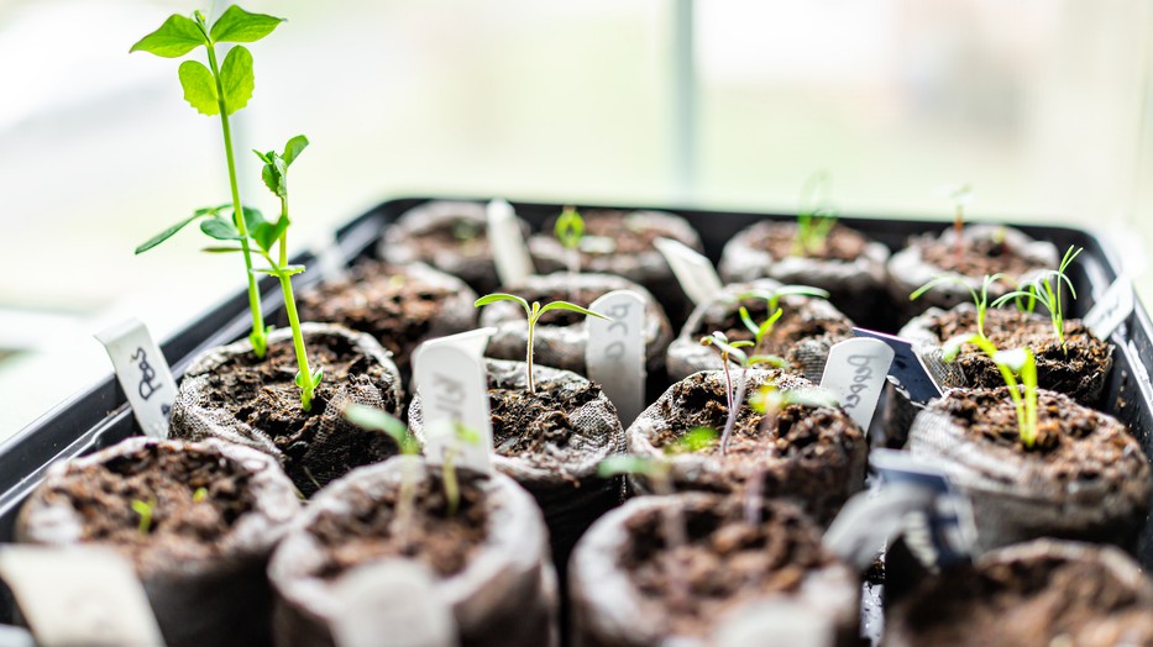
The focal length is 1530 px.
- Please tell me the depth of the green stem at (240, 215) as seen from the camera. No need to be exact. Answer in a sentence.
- I'd say 30 cm.
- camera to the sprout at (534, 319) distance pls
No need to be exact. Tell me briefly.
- Looks like 29 cm.
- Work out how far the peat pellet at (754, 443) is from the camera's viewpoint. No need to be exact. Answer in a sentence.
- Its depth is about 27 cm.
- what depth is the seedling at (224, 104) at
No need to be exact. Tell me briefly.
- Roughly 29 cm.
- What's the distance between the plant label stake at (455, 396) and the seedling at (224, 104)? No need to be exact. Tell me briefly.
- Approximately 8 cm.
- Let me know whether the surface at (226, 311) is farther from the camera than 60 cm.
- no
